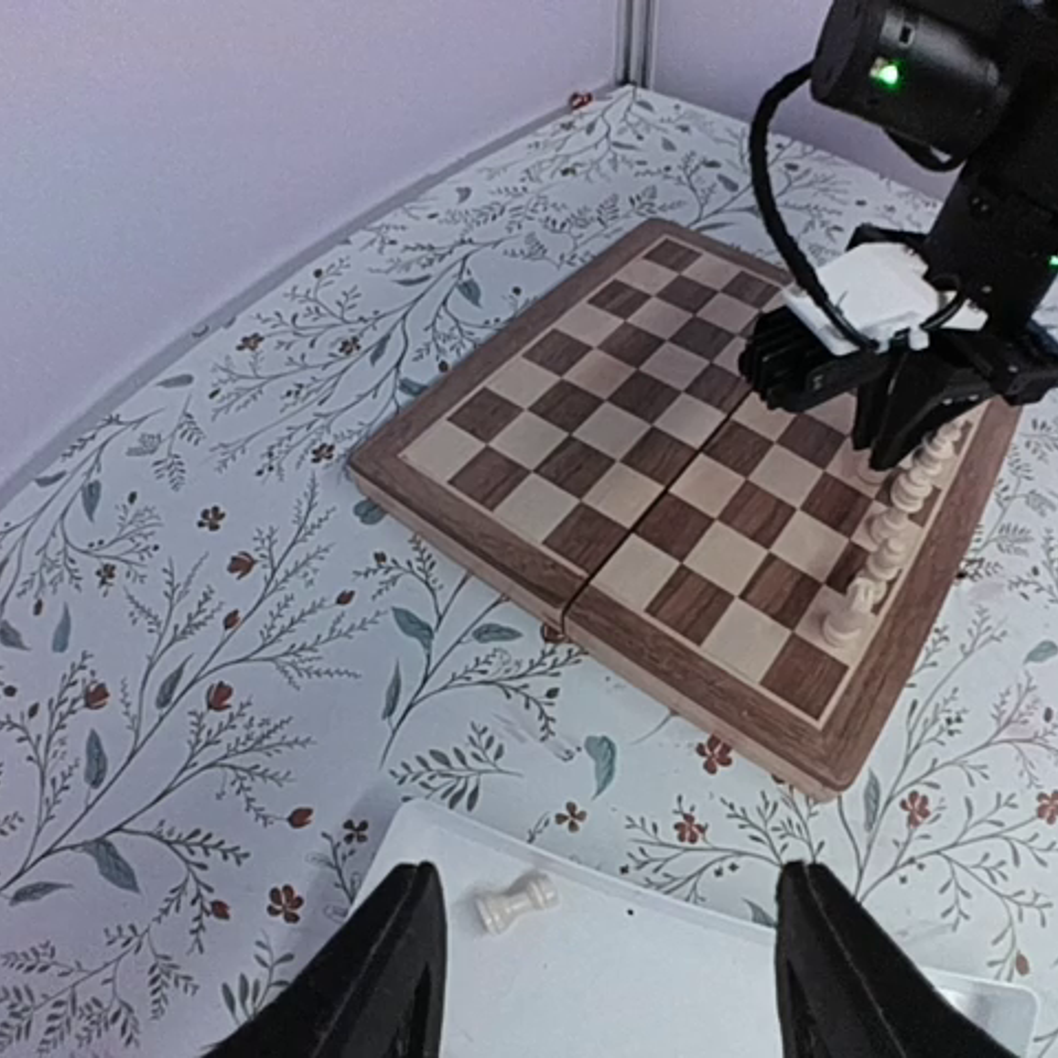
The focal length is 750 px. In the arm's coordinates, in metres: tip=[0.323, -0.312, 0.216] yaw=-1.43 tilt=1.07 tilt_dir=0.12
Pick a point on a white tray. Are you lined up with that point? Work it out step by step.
White tray: pixel (627, 970)
Where the gripper would land if lowered straight down: (589, 958)
Offset right in the image: about 0.014 m
Offset up in the image: about -0.006 m
Image right, in the arm's axes = (cos(yaw), sin(yaw)) = (cos(-1.43), sin(-1.43)) = (0.140, -0.990)
Image up, in the arm's axes = (-sin(yaw), cos(yaw)) = (0.990, 0.140)
Move = offset right * image right + offset up * image up = 0.014 * (0.140, -0.990) + (-0.006) * (0.990, 0.140) = (-0.004, -0.015) m
Goal = tip + move = (0.323, -0.312) + (-0.004, -0.015) = (0.319, -0.327) m
Distance to move = sqrt((-0.004)^2 + (-0.015)^2) = 0.016 m
Lined up (within 0.02 m)? 0.016 < 0.02, so yes
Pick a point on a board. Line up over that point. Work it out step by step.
Board: pixel (598, 463)
Where the gripper would land if lowered straight down: (589, 958)
Offset right in the image: about 0.001 m
Offset up in the image: about 0.227 m
Image right, in the arm's axes = (cos(yaw), sin(yaw)) = (cos(-1.43), sin(-1.43)) = (0.140, -0.990)
Image up, in the arm's axes = (-sin(yaw), cos(yaw)) = (0.990, 0.140)
Move = offset right * image right + offset up * image up = 0.001 * (0.140, -0.990) + 0.227 * (0.990, 0.140) = (0.225, 0.031) m
Goal = tip + move = (0.323, -0.312) + (0.225, 0.031) = (0.548, -0.281) m
Distance to move = sqrt(0.225^2 + 0.031^2) = 0.227 m
Lined up to begin with (within 0.02 m)? 0.227 >= 0.02, so no
